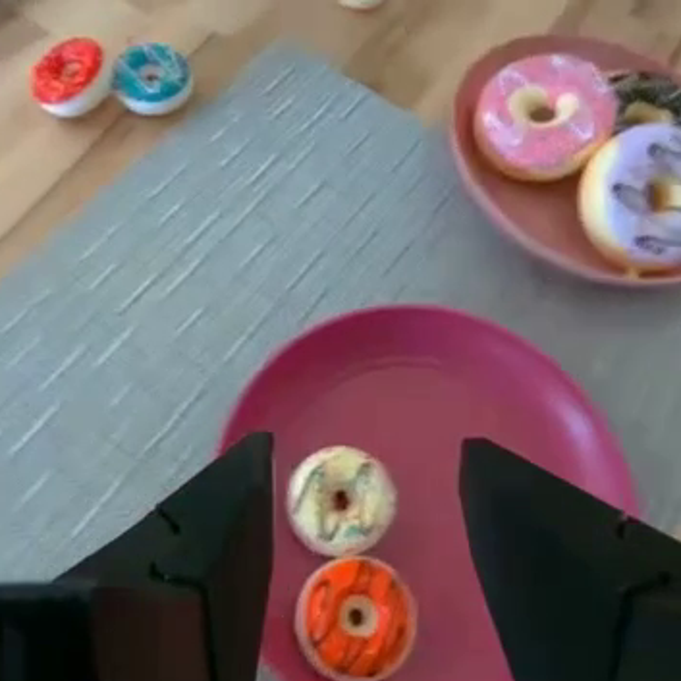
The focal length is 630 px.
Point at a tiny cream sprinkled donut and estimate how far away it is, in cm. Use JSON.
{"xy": [342, 490], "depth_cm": 28.4}
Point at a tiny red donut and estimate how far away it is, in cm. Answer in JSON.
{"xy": [68, 68], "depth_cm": 36.6}
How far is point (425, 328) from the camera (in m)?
0.33
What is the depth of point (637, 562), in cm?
6.5
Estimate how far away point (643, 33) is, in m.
0.48
